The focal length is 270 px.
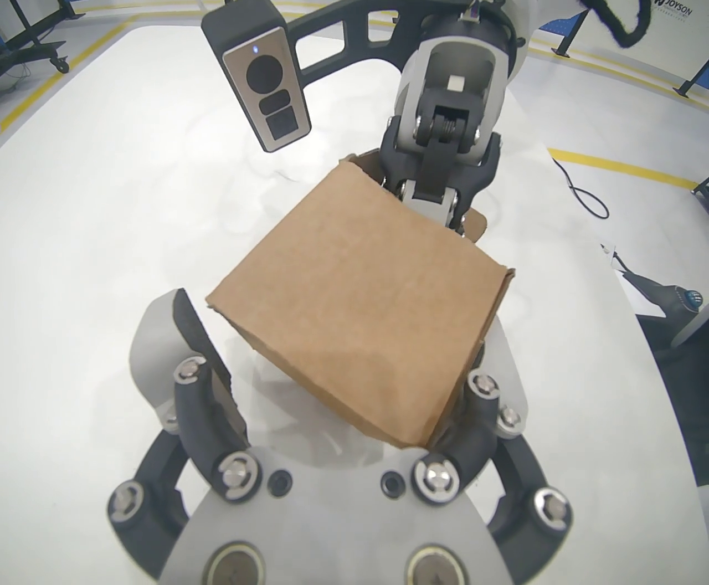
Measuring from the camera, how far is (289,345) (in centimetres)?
8.9

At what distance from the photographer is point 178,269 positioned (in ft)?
0.62

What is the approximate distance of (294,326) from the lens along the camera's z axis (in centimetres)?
9.3

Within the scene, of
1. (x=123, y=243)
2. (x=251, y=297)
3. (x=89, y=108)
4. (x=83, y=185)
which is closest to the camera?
(x=251, y=297)

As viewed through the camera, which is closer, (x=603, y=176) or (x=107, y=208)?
(x=107, y=208)

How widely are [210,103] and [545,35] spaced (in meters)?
3.53

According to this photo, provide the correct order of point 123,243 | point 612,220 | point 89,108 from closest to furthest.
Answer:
point 123,243
point 89,108
point 612,220

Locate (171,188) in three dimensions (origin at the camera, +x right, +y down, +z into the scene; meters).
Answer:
(-0.145, -0.095, 0.225)

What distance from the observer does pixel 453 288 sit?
0.347 feet

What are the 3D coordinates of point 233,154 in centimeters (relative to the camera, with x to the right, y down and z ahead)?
(-10.2, -13.9, 25.2)

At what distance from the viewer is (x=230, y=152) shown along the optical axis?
0.25m

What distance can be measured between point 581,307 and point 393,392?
0.723ft

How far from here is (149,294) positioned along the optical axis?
177 millimetres

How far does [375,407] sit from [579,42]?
3944mm

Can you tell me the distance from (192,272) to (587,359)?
298 mm

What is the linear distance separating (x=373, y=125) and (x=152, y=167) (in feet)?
0.77

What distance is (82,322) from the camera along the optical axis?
163 millimetres

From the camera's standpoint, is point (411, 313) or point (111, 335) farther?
point (111, 335)

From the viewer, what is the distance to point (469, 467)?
0.206 feet

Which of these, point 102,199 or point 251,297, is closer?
point 251,297

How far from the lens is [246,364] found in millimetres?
163

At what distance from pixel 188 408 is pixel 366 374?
0.176 feet

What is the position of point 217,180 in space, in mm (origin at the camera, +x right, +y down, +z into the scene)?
(-109, -105, 234)
